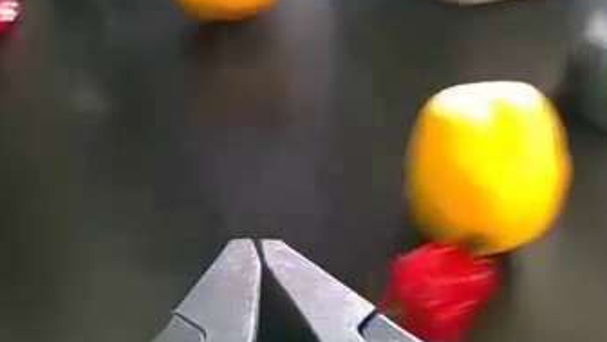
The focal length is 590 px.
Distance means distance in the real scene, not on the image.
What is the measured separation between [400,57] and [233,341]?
0.946 feet

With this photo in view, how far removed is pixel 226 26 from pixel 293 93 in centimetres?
8.6

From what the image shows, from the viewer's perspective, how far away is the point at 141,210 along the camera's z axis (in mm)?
231

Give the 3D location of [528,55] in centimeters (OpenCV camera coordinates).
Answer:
(12.1, -6.4, 34.5)

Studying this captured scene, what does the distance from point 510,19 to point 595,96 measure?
0.110m

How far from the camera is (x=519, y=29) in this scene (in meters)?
0.369

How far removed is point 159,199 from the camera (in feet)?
0.776

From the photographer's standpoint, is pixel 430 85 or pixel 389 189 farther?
pixel 430 85

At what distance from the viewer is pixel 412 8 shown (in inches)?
15.27

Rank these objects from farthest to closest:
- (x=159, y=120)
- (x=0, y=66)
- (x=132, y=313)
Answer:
(x=0, y=66) > (x=159, y=120) > (x=132, y=313)

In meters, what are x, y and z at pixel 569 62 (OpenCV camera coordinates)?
(0.125, -0.052, 0.304)

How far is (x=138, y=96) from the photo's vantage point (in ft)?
0.966

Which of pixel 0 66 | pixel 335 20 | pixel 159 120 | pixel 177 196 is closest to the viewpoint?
pixel 177 196

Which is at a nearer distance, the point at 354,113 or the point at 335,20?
the point at 354,113

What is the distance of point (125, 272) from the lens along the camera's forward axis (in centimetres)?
20.6

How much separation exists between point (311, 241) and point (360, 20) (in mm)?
192

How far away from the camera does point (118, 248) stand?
21.5cm

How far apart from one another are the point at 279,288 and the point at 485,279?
12.8 centimetres

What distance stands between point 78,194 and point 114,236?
0.031 m

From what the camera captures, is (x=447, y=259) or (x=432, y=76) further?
(x=432, y=76)

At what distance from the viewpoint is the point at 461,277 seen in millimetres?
193

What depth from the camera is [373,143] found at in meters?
0.275

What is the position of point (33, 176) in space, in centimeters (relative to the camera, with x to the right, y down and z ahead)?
(-11.8, 0.2, 24.2)
